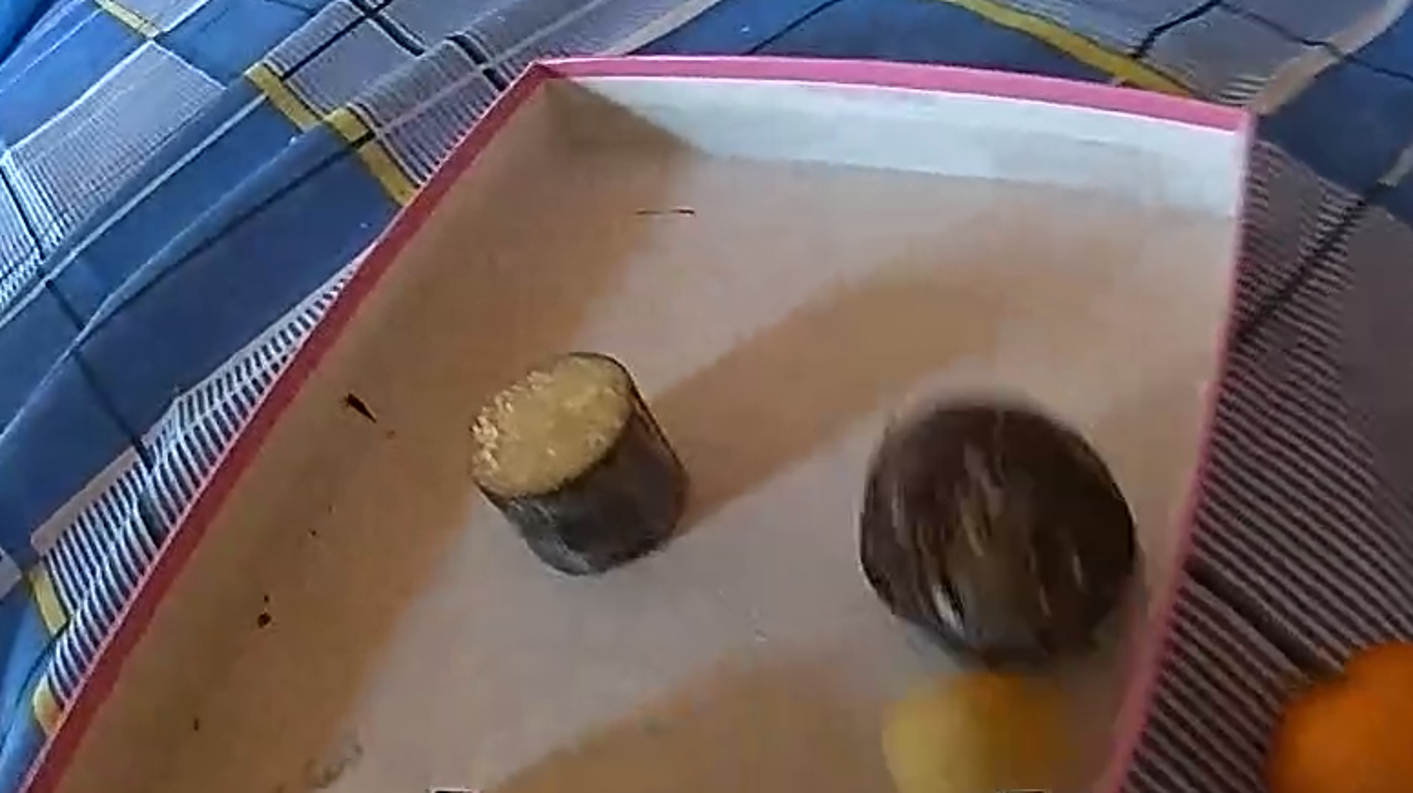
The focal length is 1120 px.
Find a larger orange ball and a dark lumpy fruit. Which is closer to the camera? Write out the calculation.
Larger orange ball: pixel (1393, 753), depth: about 13.2 cm
Dark lumpy fruit: pixel (998, 531), depth: about 16.6 cm
Compare the depths: 13.2 < 16.6
Answer: larger orange ball
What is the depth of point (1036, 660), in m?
0.165
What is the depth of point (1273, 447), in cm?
19.9
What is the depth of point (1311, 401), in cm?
20.2
